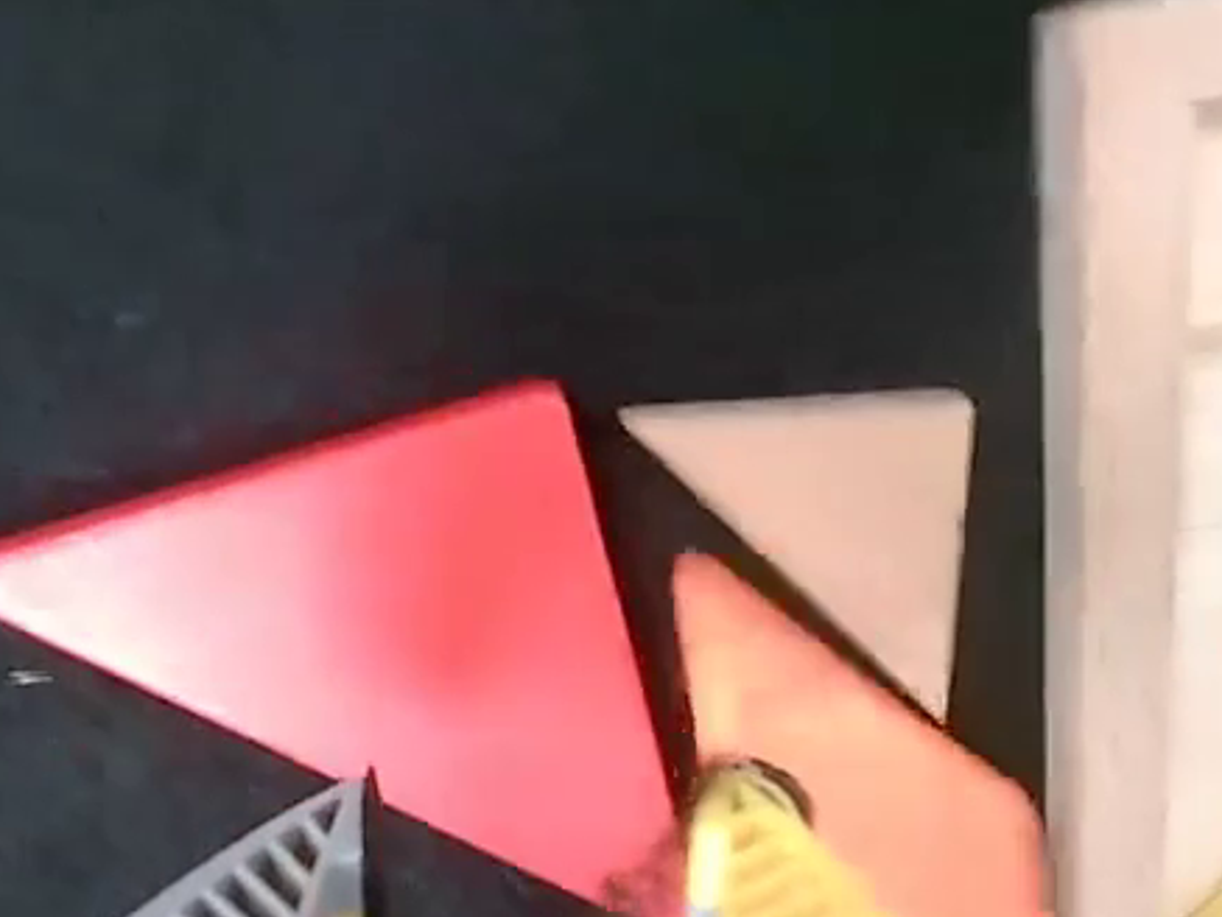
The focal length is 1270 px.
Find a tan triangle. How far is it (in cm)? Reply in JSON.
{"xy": [840, 487], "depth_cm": 13.4}
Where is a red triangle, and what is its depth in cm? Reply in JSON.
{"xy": [362, 599], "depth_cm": 13.0}
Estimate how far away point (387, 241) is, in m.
0.13
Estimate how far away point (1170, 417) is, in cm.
12.9
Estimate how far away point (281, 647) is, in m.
0.13
